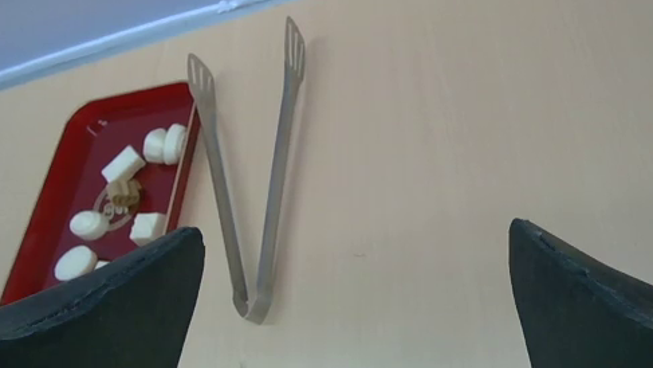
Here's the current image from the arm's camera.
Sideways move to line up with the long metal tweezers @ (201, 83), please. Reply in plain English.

To be in line with the long metal tweezers @ (201, 83), the fingertips should slide 160 millimeters to the left.

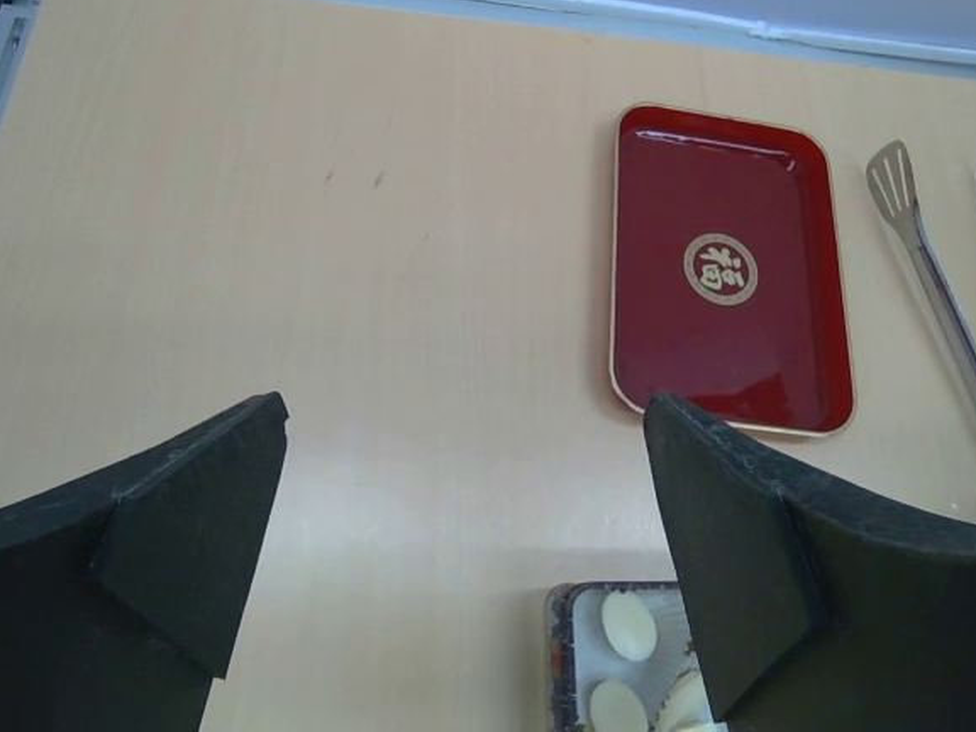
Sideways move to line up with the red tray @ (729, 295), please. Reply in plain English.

To be in line with the red tray @ (729, 295), the fingertips should slide 173 millimeters to the right.

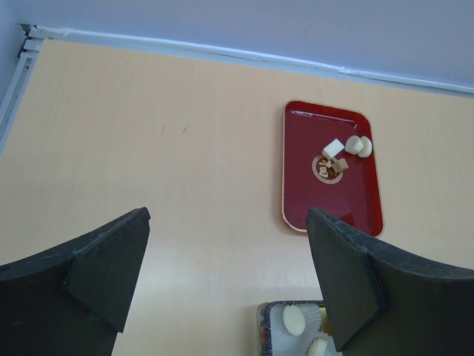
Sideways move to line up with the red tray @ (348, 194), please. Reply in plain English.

To be in line with the red tray @ (348, 194), the fingertips should slide 188 millimeters to the right.

